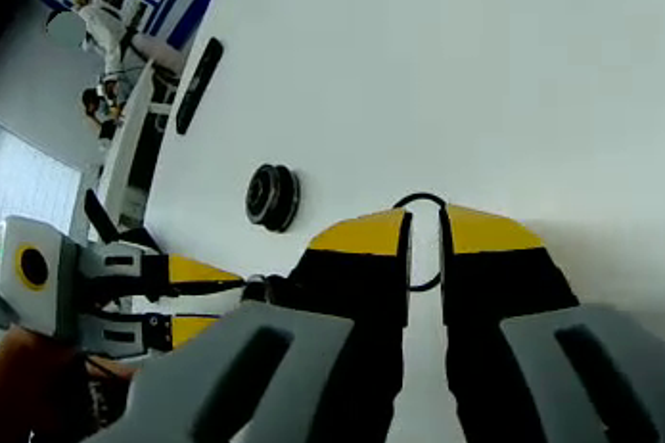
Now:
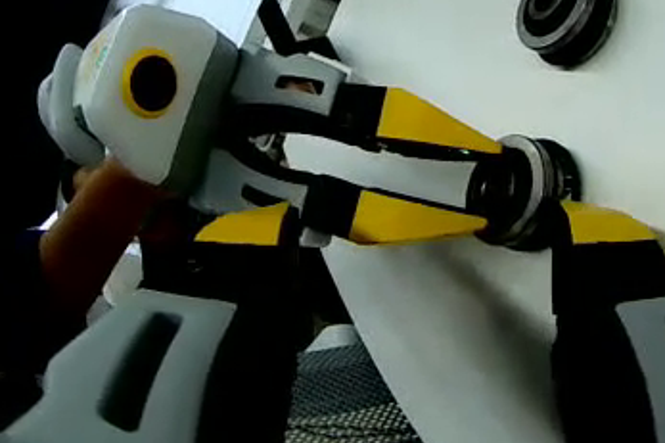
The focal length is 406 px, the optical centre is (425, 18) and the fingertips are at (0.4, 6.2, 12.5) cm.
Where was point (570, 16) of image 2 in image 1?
[267, 200]
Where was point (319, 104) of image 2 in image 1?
[133, 270]
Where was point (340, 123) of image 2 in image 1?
[148, 279]
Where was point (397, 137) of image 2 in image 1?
[181, 281]
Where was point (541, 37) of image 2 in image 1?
[256, 215]
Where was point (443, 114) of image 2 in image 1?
[208, 266]
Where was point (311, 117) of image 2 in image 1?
[131, 280]
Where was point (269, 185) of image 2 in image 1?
[118, 326]
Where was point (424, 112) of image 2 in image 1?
[193, 265]
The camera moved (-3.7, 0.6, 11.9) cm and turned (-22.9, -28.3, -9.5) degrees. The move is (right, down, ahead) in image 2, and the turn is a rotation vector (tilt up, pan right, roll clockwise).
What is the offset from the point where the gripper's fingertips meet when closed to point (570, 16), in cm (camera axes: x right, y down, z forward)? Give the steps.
In image 1: (267, 200)
Lens distortion: too large to triangulate
Depth by eye ~ 14.3 cm
Right of the camera ~ 5.3 cm
Down from the camera ~ -0.1 cm
From the fingertips = (right, down, depth) - fingertips = (5.3, -0.1, 14.3) - (0.4, 6.2, 12.5) = (4.9, -6.3, 1.8) cm
Is that point where the fingertips would close? no
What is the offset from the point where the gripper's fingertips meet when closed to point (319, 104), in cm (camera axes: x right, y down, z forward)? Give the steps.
In image 1: (133, 270)
Lens distortion: too large to triangulate
Depth by eye ~ 15.8 cm
Right of the camera ~ -4.3 cm
Down from the camera ~ 3.5 cm
From the fingertips = (right, down, depth) - fingertips = (-4.3, 3.5, 15.8) - (0.4, 6.2, 12.5) = (-4.7, -2.7, 3.3) cm
Is that point where the fingertips would close? no
